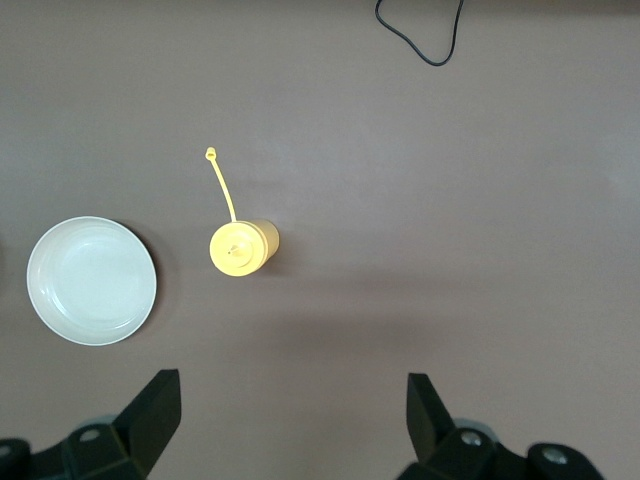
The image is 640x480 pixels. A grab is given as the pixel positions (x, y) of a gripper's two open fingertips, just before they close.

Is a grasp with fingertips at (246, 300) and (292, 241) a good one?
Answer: No

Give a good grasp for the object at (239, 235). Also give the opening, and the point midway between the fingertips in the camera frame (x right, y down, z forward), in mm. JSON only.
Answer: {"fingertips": [[228, 214], [254, 280]], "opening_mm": 82, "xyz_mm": [-94, 7, 451]}

